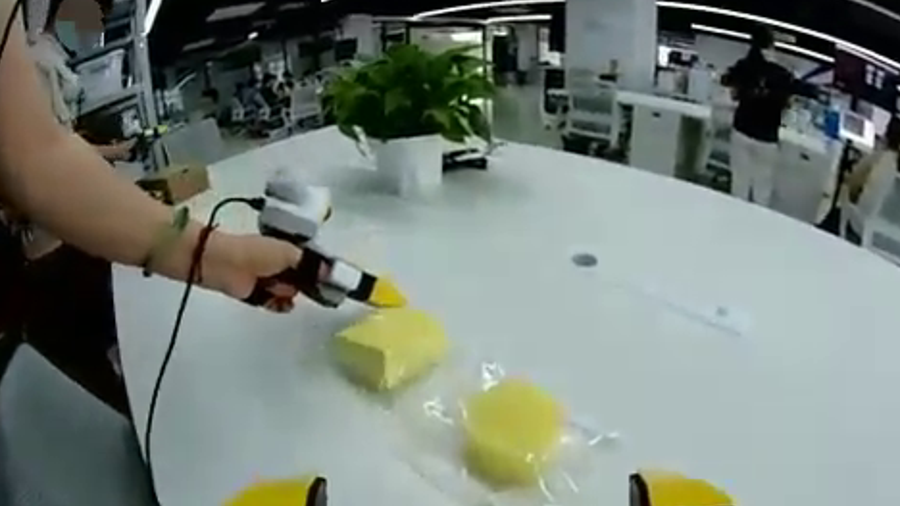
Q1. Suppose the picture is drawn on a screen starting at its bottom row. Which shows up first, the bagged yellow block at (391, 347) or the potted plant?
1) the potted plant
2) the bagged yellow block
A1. 2)

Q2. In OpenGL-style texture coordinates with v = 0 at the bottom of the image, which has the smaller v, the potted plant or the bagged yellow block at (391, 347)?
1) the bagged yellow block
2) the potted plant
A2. 1)

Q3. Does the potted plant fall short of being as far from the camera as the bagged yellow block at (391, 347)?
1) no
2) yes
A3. 1)

